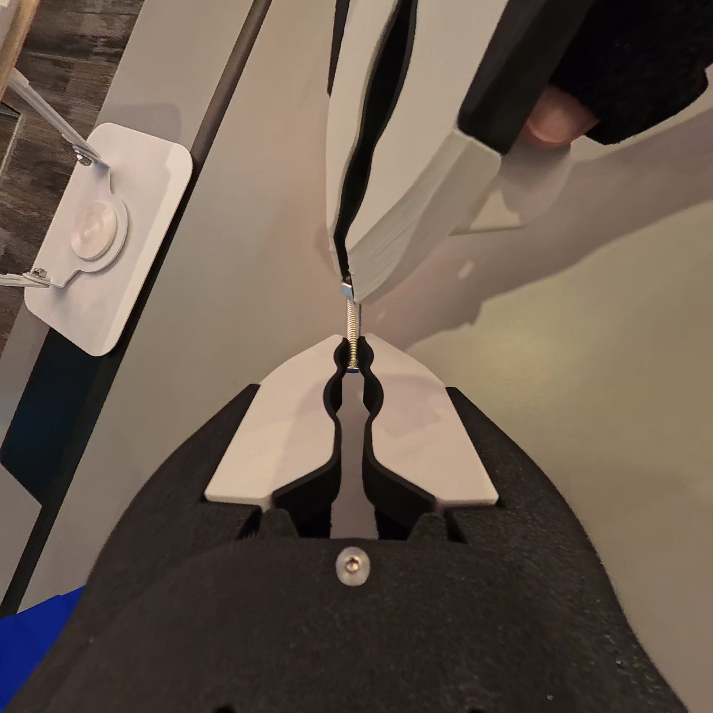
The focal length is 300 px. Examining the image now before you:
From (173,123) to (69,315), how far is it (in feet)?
0.742

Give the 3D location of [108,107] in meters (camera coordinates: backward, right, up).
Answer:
(-0.335, -0.278, 0.279)

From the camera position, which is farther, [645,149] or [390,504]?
[645,149]

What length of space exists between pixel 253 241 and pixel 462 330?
19.0 cm

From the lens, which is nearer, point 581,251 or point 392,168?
point 392,168

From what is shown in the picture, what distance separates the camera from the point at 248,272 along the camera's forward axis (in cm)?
25.9

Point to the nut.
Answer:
[345,289]

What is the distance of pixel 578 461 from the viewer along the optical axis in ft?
0.579

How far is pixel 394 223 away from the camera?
7.3cm

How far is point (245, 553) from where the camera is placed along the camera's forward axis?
0.051 m

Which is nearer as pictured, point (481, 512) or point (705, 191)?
point (481, 512)

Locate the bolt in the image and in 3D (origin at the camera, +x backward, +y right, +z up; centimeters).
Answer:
[352,335], at (-12.2, -0.1, 0.8)

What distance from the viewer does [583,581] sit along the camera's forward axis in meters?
0.052

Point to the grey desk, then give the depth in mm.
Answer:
(559, 424), 181 mm

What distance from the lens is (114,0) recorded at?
154.6cm

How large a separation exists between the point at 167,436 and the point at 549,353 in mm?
309

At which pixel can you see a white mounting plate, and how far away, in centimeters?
(104,239), 29.9 centimeters

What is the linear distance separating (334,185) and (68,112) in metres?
2.448

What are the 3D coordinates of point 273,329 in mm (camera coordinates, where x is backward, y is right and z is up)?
(-246, -68, 22)

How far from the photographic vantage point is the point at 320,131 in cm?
25.1

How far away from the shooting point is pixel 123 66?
334mm
